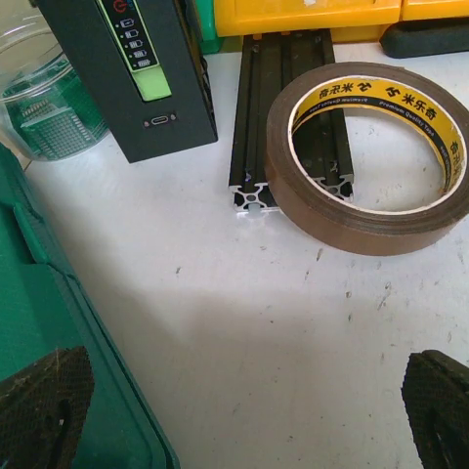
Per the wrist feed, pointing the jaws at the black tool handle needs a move up.
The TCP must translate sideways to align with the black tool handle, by 105mm right.
